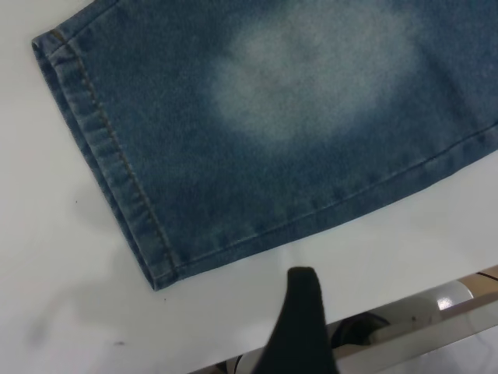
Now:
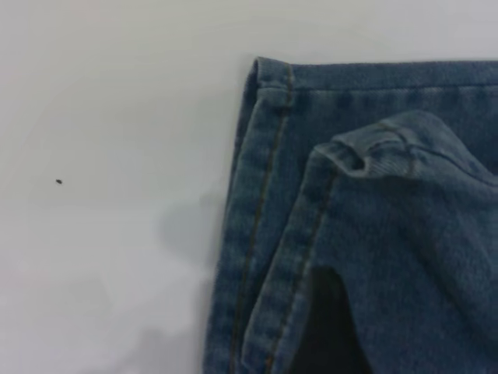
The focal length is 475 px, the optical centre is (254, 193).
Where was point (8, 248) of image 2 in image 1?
out of view
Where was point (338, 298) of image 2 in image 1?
on the gripper
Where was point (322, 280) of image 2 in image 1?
on the gripper
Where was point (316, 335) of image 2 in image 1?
on the gripper
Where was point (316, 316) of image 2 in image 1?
on the gripper
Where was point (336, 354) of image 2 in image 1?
on the gripper
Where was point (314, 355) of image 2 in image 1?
on the gripper
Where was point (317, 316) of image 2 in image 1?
on the gripper
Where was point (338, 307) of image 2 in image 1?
on the gripper
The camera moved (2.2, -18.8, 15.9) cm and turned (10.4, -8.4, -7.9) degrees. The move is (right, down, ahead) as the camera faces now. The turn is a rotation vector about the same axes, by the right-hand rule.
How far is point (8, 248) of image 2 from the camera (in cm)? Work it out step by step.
In image 1: out of view, so can't triangulate
Estimated depth ≈ 19.4 cm
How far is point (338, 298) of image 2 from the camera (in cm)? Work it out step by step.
In image 1: it moves with the camera, so can't triangulate
Estimated depth ≈ 11.1 cm
